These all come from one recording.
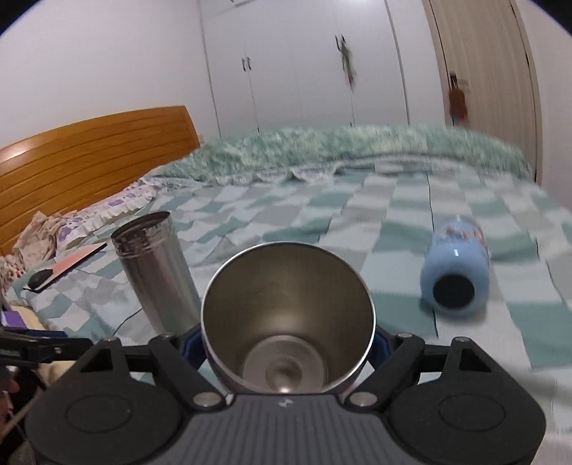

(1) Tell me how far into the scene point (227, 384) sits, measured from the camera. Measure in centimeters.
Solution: 10.2 cm
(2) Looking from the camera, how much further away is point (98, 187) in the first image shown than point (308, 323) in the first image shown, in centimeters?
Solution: 107.8 cm
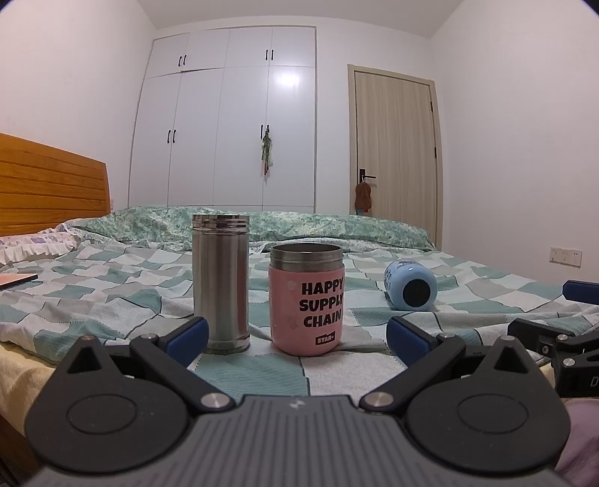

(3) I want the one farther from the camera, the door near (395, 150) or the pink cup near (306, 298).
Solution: the door
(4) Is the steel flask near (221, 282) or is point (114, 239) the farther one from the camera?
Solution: point (114, 239)
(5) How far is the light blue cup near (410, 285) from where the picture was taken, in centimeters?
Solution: 41.1 cm
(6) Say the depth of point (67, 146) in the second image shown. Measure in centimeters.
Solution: 132.3 cm
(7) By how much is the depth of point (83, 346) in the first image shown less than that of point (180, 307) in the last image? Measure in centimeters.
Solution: 22.4 cm
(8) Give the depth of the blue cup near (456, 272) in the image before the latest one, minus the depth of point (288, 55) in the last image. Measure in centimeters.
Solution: -197.0 cm
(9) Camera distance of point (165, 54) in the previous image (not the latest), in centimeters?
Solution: 156.6 cm
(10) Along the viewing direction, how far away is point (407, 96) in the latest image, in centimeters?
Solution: 228.3 cm
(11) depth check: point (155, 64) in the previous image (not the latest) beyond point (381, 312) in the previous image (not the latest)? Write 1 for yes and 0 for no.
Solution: 1
